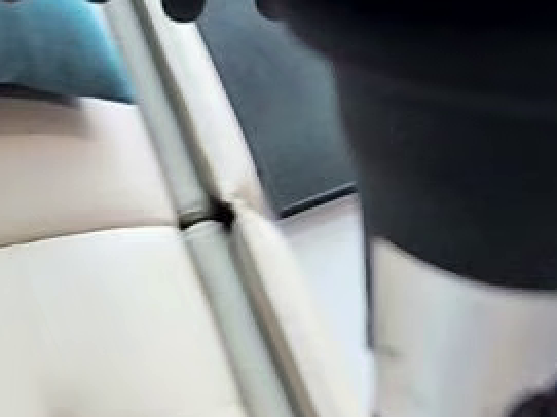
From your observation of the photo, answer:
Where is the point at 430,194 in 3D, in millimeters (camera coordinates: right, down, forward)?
(15, -2, 65)

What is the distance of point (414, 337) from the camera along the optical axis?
2.93 inches

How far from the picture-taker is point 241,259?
0.69 meters

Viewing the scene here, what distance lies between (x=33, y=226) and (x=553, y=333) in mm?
563

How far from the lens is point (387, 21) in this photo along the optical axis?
57 mm

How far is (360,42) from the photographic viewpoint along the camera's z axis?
0.06 meters

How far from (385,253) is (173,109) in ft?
2.26

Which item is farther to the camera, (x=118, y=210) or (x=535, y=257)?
(x=118, y=210)

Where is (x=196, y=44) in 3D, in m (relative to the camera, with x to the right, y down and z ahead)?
(-0.105, -0.208, 0.759)

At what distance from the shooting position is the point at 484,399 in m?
0.08

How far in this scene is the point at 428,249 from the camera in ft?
0.22

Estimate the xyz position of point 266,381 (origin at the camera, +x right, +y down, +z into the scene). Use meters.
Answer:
(-0.017, 0.170, 0.647)

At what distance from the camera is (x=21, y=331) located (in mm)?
527

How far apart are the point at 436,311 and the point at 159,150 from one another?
0.65m

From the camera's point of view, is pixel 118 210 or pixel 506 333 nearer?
pixel 506 333

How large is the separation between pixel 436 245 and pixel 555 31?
2.4 centimetres

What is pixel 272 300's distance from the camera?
67.0 centimetres

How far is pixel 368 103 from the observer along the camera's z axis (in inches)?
2.54

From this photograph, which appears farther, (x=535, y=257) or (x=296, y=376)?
(x=296, y=376)
